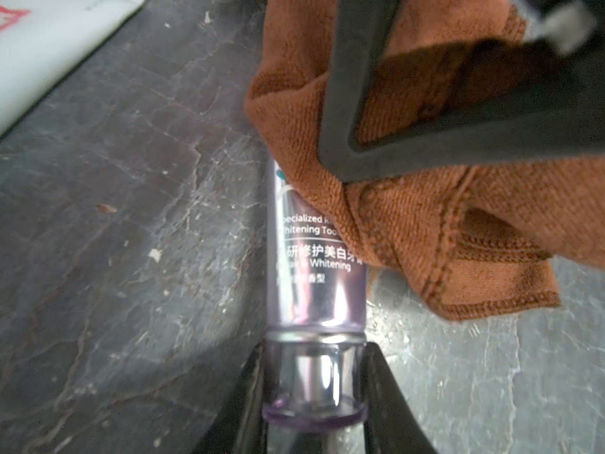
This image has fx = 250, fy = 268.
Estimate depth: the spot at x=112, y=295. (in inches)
Somewhere near 4 inches.
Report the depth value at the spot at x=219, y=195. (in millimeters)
Around 111 millimeters.
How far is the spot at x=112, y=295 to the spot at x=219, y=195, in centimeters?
About 5 centimeters.
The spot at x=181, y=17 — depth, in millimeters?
Somewhere near 125 millimeters.
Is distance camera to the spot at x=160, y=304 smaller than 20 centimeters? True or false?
true
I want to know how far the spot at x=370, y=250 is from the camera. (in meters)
Somewhere near 0.09 meters.
